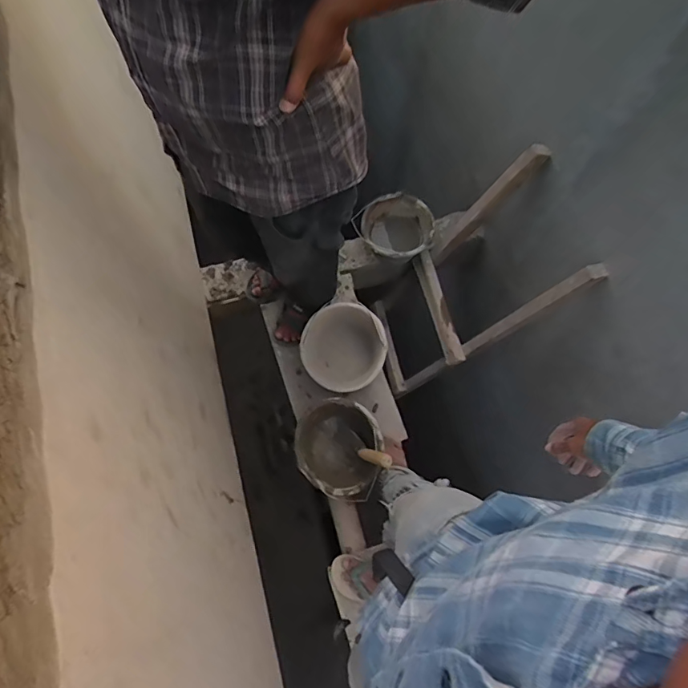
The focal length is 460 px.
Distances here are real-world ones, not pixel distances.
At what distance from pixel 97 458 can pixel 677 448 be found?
63.3cm

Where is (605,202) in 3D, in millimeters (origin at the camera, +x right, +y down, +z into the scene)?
(598, -324, 1055)

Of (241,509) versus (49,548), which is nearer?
(49,548)

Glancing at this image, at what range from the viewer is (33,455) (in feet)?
1.582

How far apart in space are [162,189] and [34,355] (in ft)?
3.524

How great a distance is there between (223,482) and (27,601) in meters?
0.844

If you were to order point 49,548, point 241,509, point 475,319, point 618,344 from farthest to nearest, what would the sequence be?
point 475,319 → point 241,509 → point 618,344 → point 49,548

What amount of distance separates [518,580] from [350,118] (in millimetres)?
577

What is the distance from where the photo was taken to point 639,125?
0.862 meters

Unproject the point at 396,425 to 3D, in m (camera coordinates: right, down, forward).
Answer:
(0.162, 0.251, 1.422)

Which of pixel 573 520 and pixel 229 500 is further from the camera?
pixel 229 500

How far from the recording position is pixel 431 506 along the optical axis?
686mm

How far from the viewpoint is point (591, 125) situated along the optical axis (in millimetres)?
1004

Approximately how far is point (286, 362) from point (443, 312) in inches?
22.70

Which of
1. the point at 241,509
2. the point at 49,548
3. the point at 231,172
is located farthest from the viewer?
the point at 241,509

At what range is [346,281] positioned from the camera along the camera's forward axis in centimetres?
152.6

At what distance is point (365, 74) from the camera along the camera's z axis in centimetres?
236.4

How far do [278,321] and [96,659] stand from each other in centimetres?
102.6

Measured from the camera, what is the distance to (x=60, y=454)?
0.529 meters

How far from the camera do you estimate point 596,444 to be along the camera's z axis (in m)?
0.629

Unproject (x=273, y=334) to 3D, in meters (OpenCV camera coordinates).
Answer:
(-0.228, -0.030, 1.496)

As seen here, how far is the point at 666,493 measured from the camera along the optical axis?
21.3 cm
